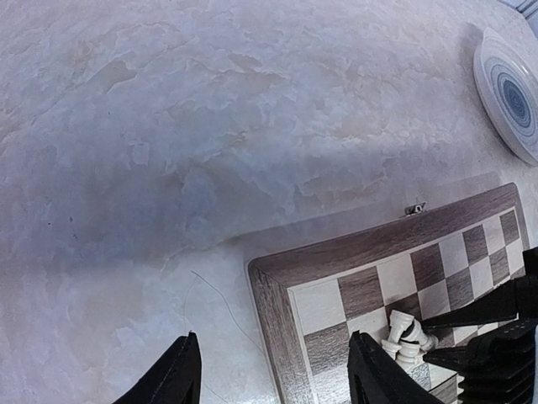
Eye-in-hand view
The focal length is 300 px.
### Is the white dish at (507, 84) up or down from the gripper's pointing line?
Up

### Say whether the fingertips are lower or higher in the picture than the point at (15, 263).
Lower

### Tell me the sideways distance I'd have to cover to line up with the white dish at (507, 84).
Right 12.8 inches

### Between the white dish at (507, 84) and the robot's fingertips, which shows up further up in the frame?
The white dish at (507, 84)

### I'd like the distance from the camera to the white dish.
11.5 inches

